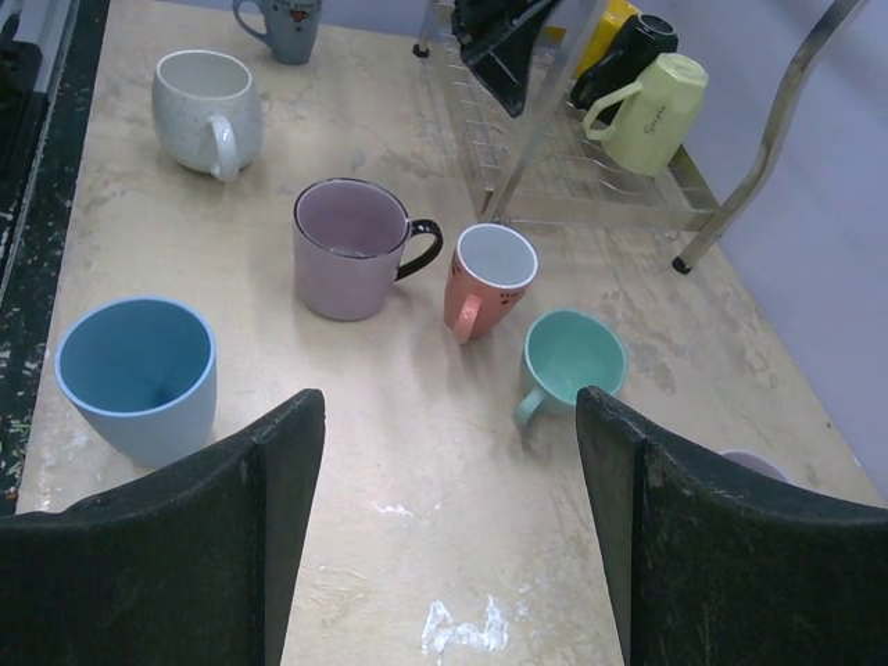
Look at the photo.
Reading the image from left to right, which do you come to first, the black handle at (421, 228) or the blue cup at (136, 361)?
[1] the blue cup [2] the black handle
1
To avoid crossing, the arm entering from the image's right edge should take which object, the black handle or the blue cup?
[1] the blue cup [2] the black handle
2
